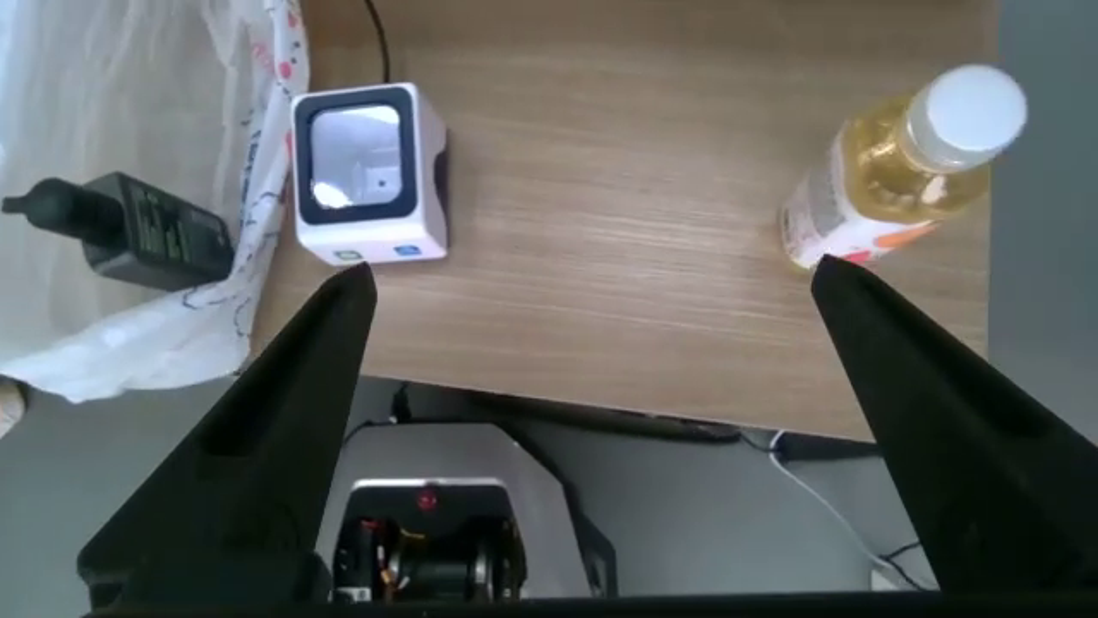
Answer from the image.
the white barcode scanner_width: 10.7 centimetres.
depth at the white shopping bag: 45.5 centimetres.
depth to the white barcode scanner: 37.4 centimetres.
